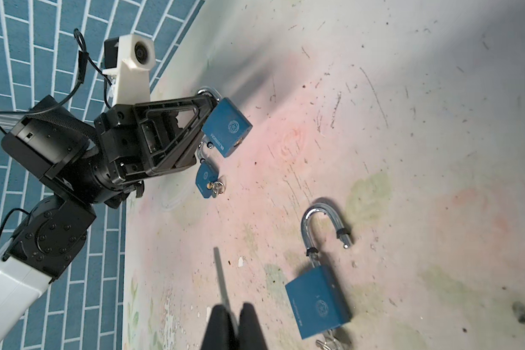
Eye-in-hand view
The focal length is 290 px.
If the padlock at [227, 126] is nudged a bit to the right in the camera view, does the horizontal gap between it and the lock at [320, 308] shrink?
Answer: yes
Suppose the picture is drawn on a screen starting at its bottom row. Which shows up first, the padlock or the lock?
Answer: the lock
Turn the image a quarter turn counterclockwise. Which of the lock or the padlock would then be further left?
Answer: the padlock
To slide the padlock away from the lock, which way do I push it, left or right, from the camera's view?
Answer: left
